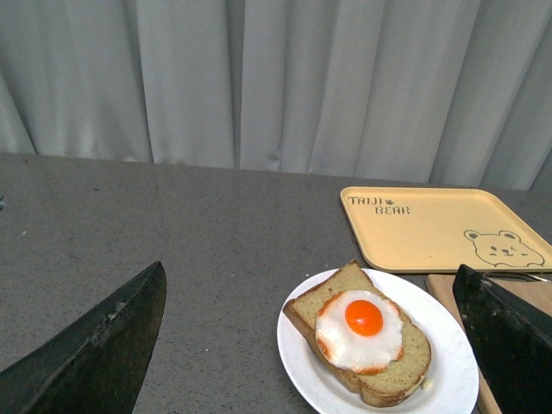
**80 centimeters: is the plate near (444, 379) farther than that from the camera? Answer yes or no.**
no

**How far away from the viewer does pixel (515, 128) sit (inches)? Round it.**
27 inches, roughly.

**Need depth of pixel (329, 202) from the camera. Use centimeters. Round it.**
It's roughly 65 centimeters from the lens.

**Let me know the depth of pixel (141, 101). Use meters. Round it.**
Its depth is about 0.68 meters.

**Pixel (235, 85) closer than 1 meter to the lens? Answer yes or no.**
yes

